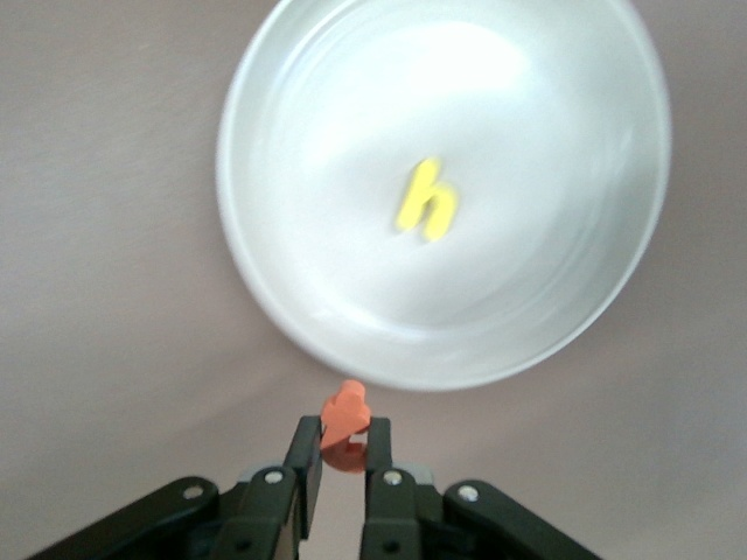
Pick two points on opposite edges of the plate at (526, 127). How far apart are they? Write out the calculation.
Actual span ≈ 20.2 cm
Opposite edges: (217, 195), (664, 195)
Span in pixels = 664 − 217 = 447 px
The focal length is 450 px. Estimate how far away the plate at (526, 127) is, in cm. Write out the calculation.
Distance = focal length × actual span / span in pixels = 450 × 20.2 / 447 = 20.3 cm
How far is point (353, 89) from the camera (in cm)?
20.1
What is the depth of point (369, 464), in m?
0.127
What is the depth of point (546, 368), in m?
0.257
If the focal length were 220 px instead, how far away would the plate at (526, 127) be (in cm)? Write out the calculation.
Distance = focal length × actual span / span in pixels = 220 × 20.2 / 447 = 9.9 cm
